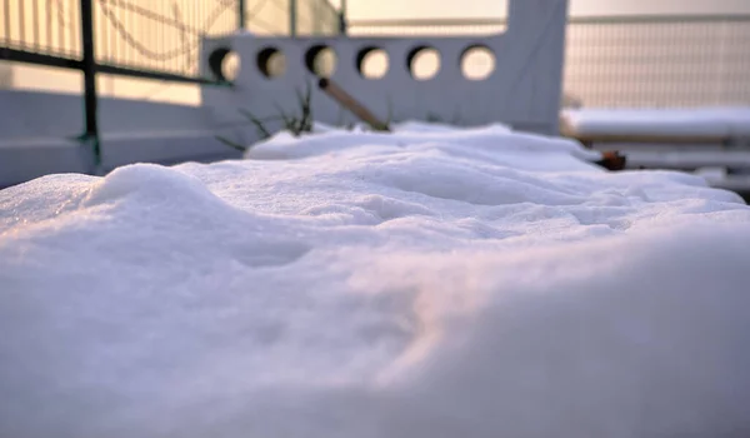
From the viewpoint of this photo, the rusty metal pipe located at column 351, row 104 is 2.74 m away.
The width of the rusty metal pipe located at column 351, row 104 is 0.04 m.
